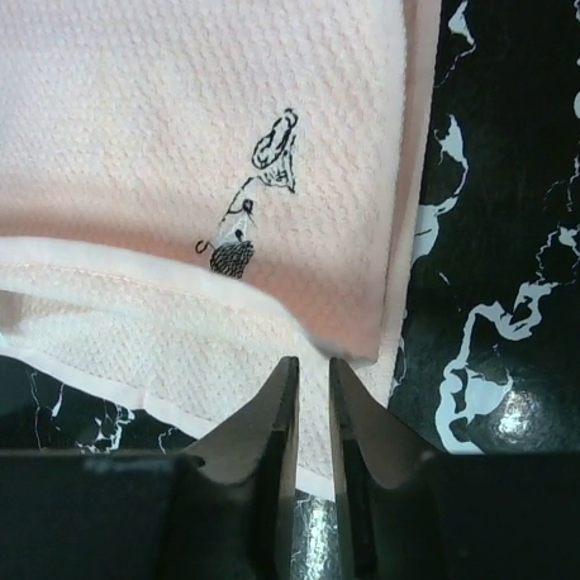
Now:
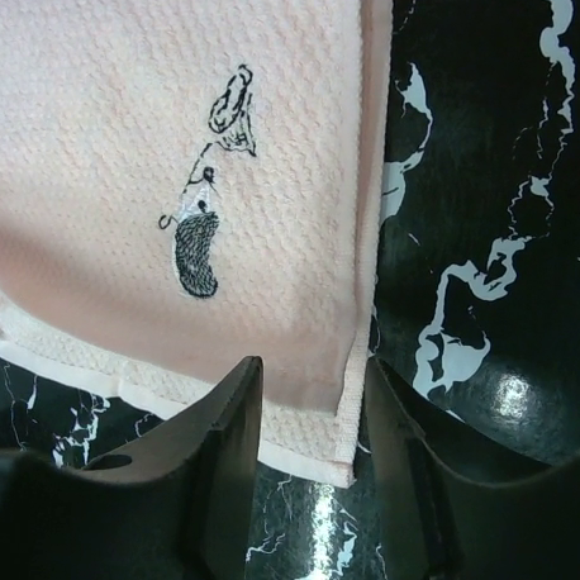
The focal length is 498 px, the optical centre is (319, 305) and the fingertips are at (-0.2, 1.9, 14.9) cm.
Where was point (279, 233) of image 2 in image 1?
[312, 265]
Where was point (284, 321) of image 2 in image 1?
[312, 347]
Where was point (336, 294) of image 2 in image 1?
[363, 326]
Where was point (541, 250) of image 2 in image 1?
[566, 296]
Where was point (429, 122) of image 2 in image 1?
[465, 170]
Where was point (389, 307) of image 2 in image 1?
[416, 340]
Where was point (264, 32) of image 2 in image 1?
[311, 80]
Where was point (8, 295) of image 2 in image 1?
[42, 306]
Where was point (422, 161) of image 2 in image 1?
[456, 206]
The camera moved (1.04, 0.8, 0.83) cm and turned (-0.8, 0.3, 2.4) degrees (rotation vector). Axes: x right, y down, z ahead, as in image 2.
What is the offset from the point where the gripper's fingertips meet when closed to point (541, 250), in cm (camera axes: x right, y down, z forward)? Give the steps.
In image 1: (566, 296)
Lens distortion: small
Without the rotation = (566, 296) rotated by (0.8, -0.3, -2.4) degrees = (562, 279)
Parallax in y = 279 − 250 = 29 px
Pixels from centre = 279 − 305 = -26 px
Depth = (focal length × move down − pixels from centre × move ahead) ÷ parallax = (498 × 0.8 − (-26) × 0.83) ÷ 29 = (398.4 − (-21.58)) ÷ 29 = 419.98 ÷ 29 = 14.5 cm
Right of the camera = (x − centre x) × depth ÷ focal length = (541 − 319) × 14.5 ÷ 498 = 6.5 cm
Down from the camera = (y − centre y) × depth ÷ focal length = (250 − 305) × 14.5 ÷ 498 = -1.6 cm
From the fingertips = (right, down, depth) − fingertips = (6.5, -1.6, 14.5) − (-0.2, 1.9, 14.9) = (6.7, -3.5, -0.4) cm
Is that point where the fingertips would close? no
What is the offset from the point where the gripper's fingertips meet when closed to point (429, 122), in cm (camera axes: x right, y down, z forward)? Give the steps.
In image 1: (465, 170)
Lens distortion: small
Without the rotation = (465, 170) rotated by (0.8, -0.3, -2.4) degrees = (457, 157)
Parallax in y = 157 − 122 = 35 px
Pixels from centre = 157 − 305 = -148 px
Depth = (focal length × move down − pixels from centre × move ahead) ÷ parallax = (498 × 0.8 − (-148) × 0.83) ÷ 35 = (398.4 − (-122.84)) ÷ 35 = 521.24 ÷ 35 = 14.9 cm
Right of the camera = (x − centre x) × depth ÷ focal length = (429 − 319) × 14.9 ÷ 498 = 3.3 cm
Down from the camera = (y − centre y) × depth ÷ focal length = (122 − 305) × 14.9 ÷ 498 = -5.5 cm
From the fingertips = (right, down, depth) − fingertips = (3.3, -5.5, 14.9) − (-0.2, 1.9, 14.9) = (3.5, -7.4, 0.0) cm
Is that point where the fingertips would close? no
